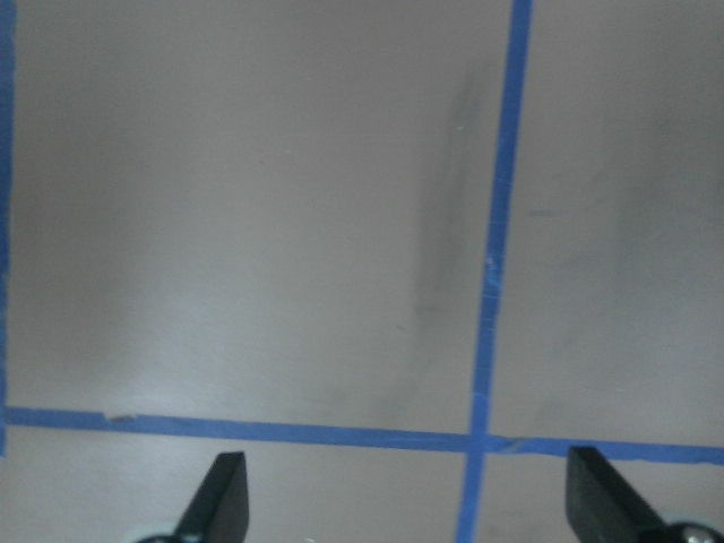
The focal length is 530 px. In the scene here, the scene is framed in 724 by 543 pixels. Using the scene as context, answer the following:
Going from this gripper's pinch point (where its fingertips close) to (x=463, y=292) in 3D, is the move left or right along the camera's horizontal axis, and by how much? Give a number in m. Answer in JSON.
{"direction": "right", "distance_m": 0.038}

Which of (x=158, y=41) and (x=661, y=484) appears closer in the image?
(x=158, y=41)

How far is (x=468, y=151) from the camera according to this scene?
10.13 inches

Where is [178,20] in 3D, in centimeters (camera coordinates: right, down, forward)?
(-8.8, -11.9, 24.9)

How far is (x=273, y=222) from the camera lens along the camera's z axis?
259 mm

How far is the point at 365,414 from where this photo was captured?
0.888 feet

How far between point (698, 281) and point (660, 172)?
59 mm

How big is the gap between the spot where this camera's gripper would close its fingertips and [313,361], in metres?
0.114

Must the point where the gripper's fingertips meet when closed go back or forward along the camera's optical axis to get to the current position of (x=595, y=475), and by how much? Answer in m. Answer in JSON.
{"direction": "back", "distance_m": 0.033}

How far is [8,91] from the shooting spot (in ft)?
0.822

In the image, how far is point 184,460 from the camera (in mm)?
272

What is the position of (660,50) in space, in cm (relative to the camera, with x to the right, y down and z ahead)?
(14.3, -10.7, 25.3)

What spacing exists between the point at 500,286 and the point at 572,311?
0.039 metres

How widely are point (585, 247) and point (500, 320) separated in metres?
0.056

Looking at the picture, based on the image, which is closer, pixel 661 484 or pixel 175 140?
pixel 175 140

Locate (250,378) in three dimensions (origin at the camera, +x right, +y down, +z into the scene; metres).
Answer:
(-0.058, 0.054, 0.268)

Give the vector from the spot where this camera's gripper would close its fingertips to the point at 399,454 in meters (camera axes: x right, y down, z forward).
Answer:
(0.007, 0.037, 0.113)

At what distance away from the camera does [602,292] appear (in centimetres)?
26.6

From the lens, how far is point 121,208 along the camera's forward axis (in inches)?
10.14

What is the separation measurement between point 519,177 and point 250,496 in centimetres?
21.3

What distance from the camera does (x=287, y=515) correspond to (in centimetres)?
27.6

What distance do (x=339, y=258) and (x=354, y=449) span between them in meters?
0.100

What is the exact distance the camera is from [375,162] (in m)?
0.257

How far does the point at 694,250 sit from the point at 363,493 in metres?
0.209
